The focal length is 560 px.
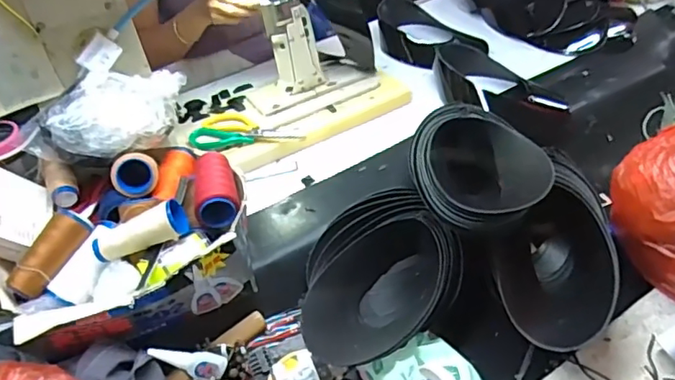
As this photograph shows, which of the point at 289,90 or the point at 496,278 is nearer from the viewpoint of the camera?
the point at 496,278

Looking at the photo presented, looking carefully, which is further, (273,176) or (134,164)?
(273,176)

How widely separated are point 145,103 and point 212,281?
241 millimetres

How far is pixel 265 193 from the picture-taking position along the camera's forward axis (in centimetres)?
84.7

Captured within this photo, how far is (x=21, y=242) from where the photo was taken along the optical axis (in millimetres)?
637

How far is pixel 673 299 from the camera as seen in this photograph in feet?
2.26

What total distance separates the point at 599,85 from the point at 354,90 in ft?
1.39

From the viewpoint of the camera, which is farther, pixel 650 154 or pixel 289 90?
pixel 289 90

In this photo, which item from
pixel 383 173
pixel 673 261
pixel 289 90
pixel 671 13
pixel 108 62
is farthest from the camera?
pixel 671 13

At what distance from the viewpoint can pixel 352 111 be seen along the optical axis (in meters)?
0.93

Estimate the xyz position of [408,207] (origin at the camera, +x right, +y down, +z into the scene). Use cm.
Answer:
(9.5, 2.4, 74.6)

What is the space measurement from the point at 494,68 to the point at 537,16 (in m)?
0.21

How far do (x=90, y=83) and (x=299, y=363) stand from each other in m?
0.42

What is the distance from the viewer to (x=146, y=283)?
58.6cm

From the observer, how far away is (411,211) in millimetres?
748

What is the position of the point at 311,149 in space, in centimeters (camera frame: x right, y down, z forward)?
(-4.1, -6.5, 89.5)

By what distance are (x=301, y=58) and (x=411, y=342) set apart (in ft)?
1.75

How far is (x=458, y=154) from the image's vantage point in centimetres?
80.0

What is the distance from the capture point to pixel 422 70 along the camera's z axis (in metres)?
1.06

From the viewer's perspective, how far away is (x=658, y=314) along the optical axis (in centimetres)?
68.4

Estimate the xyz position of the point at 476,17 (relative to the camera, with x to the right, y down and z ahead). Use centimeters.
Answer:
(29.5, -36.6, 118.2)

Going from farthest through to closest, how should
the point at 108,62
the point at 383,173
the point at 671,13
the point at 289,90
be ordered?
1. the point at 671,13
2. the point at 289,90
3. the point at 383,173
4. the point at 108,62

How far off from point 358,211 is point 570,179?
0.29m
